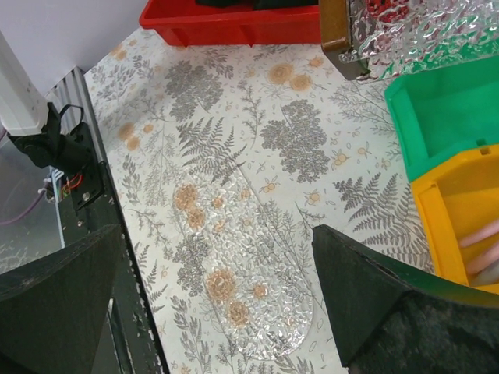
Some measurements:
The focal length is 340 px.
Question: How far laterally do the gripper fingers have to travel to be aligned with the yellow bin @ x=489, y=181, in m?
Answer: 0.258 meters to the right

